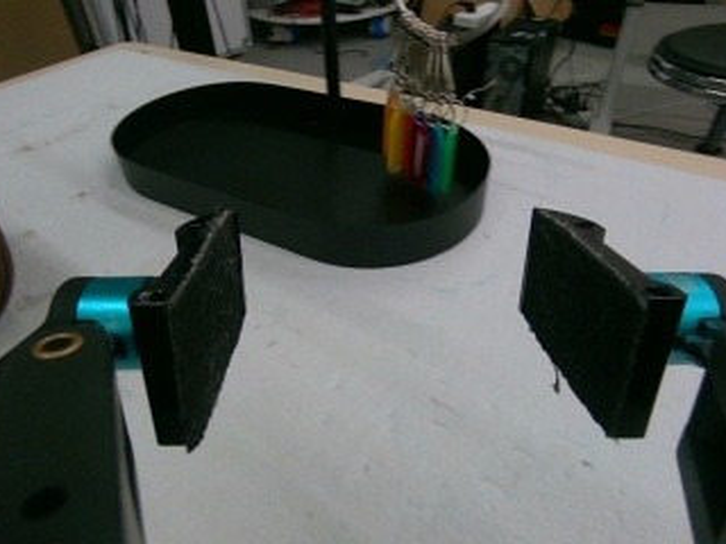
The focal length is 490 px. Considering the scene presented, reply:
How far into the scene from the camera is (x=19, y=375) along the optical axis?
0.206ft

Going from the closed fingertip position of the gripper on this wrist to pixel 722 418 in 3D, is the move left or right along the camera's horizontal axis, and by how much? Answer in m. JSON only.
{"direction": "right", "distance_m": 0.047}

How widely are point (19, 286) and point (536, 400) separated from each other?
0.955 ft

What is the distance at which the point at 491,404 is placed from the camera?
0.710 feet

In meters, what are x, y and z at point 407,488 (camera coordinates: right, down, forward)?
(0.017, 0.083, 0.189)

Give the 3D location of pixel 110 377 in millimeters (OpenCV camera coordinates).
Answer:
(-33, 14, 64)

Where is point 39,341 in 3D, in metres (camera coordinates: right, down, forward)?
(-0.047, 0.010, 0.070)

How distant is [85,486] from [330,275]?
0.773 feet

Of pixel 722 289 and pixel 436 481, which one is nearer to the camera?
pixel 722 289

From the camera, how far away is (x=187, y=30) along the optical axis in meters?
1.337

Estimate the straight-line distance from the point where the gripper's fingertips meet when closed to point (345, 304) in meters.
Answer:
0.153

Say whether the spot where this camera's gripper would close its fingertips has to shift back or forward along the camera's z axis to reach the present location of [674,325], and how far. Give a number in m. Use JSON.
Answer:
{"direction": "back", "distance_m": 0.038}

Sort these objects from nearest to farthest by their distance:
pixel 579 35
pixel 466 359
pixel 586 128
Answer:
pixel 466 359, pixel 586 128, pixel 579 35

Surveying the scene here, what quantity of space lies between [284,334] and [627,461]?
159 millimetres

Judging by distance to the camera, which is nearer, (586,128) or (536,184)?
(536,184)

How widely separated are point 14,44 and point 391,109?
1.860 metres

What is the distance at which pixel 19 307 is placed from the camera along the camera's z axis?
270mm

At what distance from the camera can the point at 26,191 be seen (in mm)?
368

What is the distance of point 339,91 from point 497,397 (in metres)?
0.269

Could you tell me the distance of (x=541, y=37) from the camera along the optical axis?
1.621 metres

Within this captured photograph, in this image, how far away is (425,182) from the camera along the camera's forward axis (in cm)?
33.1

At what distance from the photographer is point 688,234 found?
0.302 m

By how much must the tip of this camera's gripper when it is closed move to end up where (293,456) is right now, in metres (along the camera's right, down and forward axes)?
(-0.033, 0.069, 0.087)

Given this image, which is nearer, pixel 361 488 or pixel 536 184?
pixel 361 488

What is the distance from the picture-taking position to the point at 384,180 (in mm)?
357

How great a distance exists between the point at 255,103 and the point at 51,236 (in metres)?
0.209

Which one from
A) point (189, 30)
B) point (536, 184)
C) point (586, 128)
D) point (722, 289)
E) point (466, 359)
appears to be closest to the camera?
point (722, 289)
